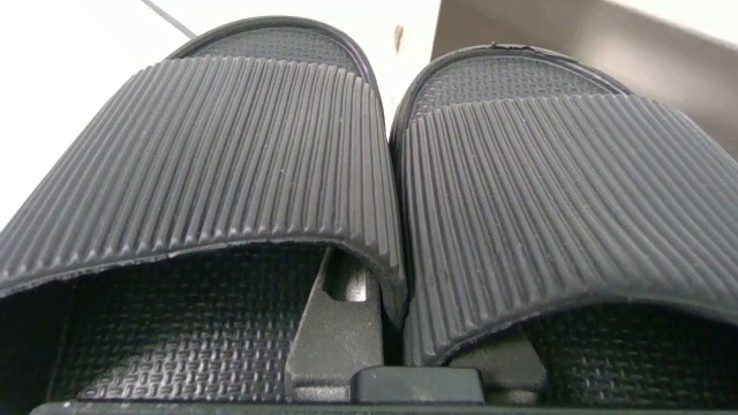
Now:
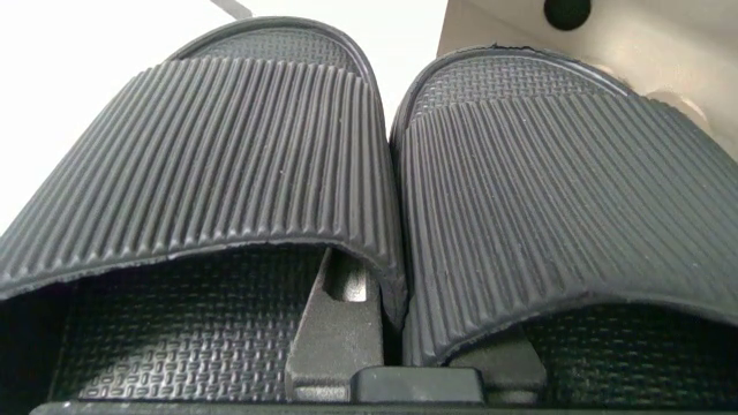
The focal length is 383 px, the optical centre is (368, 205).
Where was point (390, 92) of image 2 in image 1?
hidden
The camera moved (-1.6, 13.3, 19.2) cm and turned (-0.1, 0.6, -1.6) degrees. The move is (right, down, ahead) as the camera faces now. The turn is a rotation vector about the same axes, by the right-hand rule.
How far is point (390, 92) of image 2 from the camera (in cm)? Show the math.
Match in image 1: hidden, so can't triangulate
Depth: about 39.5 cm
